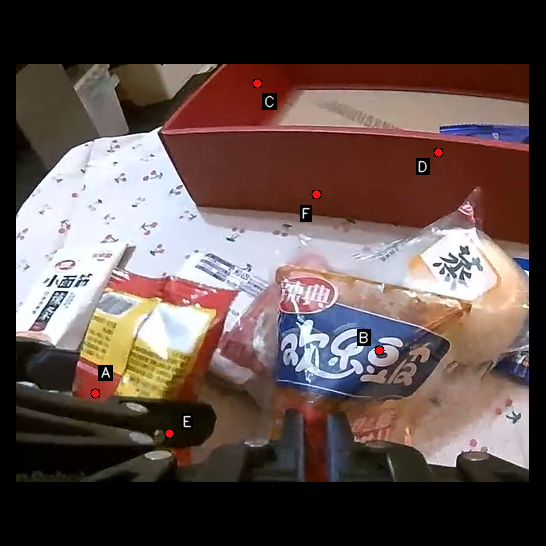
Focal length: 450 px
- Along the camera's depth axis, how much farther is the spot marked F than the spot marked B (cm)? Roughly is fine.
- About 15 cm.
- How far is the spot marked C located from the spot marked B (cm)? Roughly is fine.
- About 32 cm.
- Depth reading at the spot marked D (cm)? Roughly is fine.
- About 22 cm.
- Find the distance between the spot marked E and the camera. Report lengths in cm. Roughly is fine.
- About 14 cm.
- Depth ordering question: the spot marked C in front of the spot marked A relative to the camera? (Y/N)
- N.
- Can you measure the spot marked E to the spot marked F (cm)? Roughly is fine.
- About 18 cm.
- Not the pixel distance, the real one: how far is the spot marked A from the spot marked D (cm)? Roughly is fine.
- About 20 cm.
